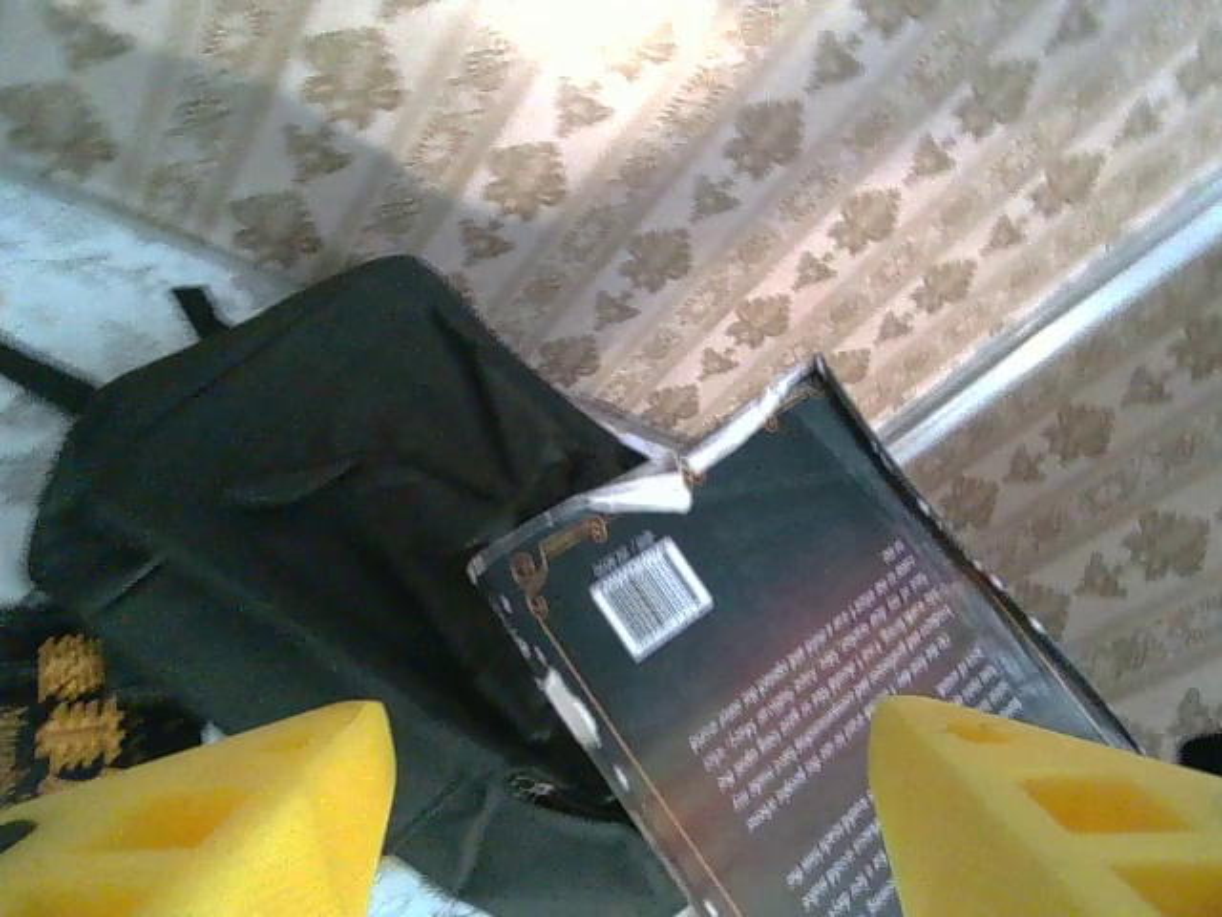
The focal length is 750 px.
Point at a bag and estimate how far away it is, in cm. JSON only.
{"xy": [270, 507], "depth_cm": 31.1}
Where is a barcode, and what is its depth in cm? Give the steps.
Position in the image: (652, 600)
Edges: (611, 626), (691, 571)
Size in pixels = √((691 - 611)² + (626 - 571)²) = 97 px
Actual size ≈ 2.9 cm
Distance from the camera = focal length × actual size / size in pixels = 750 × 2.9 / 97 = 22.4 cm
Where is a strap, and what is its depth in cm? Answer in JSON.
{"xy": [197, 306], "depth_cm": 49.9}
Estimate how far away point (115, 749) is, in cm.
30.9
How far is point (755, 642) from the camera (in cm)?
21.5
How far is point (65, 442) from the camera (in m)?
0.312
